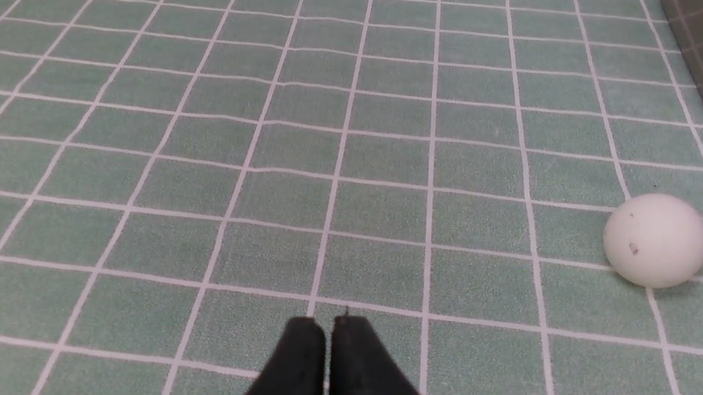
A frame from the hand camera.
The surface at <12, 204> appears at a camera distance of 31.3 centimetres.
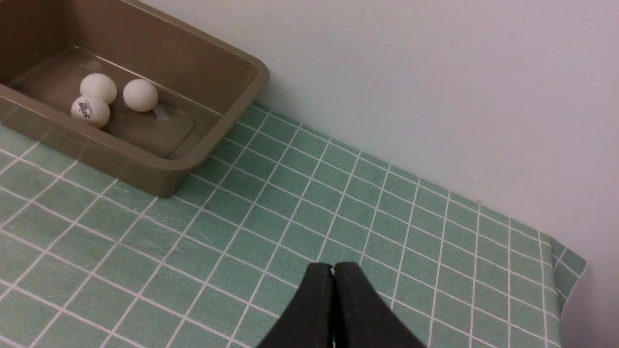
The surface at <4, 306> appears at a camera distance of 37.1 centimetres.
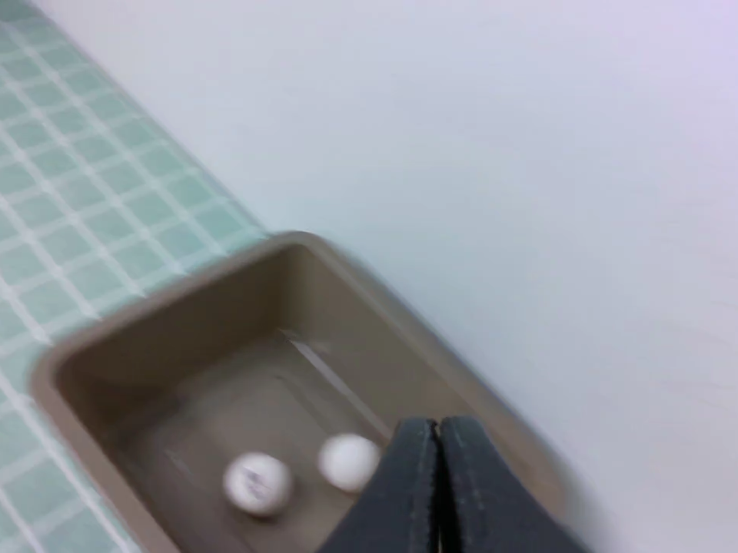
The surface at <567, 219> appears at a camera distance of 35.9 centimetres.
